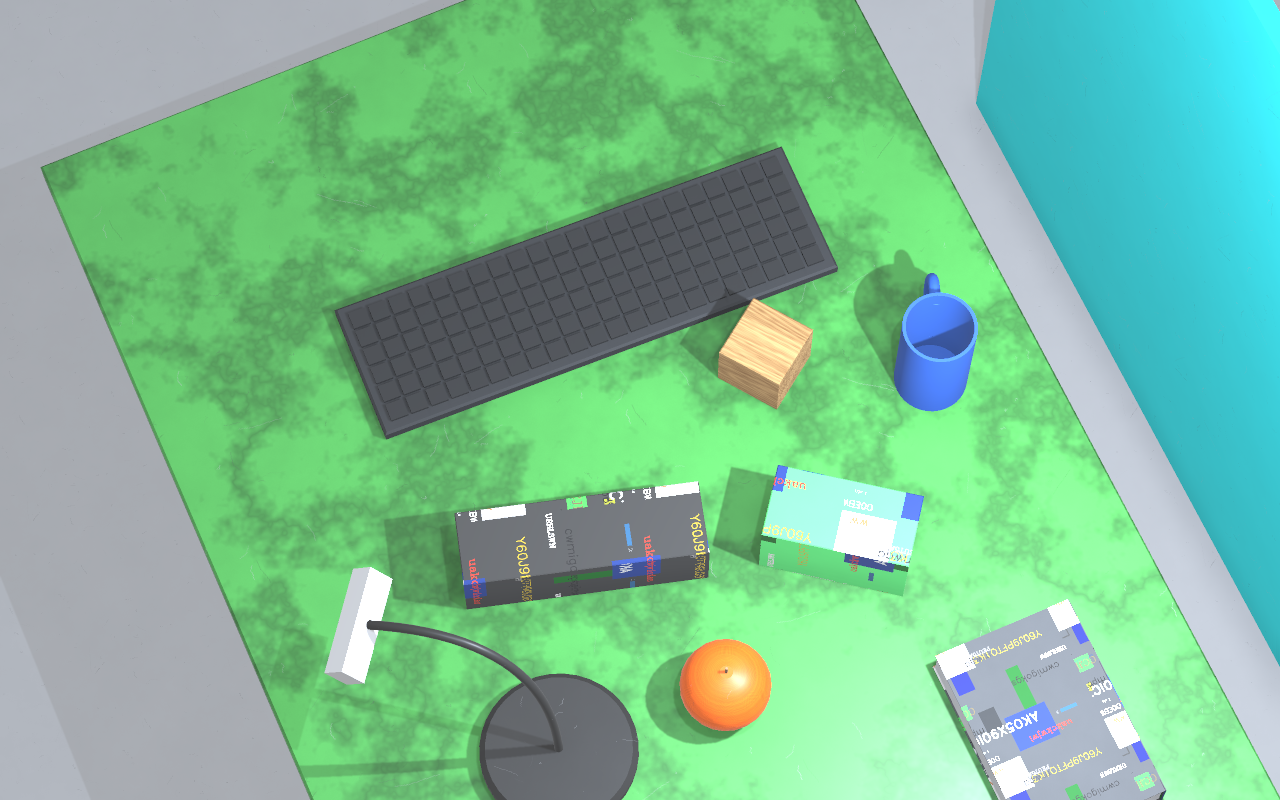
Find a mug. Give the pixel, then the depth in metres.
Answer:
[935,349], 3.243 metres

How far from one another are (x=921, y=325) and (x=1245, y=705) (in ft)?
2.882

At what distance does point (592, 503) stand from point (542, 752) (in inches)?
8.57

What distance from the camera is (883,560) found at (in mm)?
3089

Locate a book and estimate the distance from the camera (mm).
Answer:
(1046, 713), 3088 mm

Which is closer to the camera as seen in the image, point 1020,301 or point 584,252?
point 584,252

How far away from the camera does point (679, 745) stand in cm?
310.9

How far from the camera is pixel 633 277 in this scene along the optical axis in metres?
3.255

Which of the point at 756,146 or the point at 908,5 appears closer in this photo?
the point at 756,146

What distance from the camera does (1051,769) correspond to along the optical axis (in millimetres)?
3069

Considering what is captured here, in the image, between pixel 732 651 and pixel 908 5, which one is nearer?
pixel 732 651

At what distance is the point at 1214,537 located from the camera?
3.933 metres

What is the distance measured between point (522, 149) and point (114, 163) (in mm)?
373

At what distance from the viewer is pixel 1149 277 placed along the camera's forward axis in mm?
3788

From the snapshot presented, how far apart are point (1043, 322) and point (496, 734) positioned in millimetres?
1169

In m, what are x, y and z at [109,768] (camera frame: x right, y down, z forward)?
(-0.562, 0.391, 3.851)

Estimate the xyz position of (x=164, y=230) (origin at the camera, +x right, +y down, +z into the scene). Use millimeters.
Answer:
(-431, -154, 3292)

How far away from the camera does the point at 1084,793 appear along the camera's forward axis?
3062mm

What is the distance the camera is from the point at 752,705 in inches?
120.60
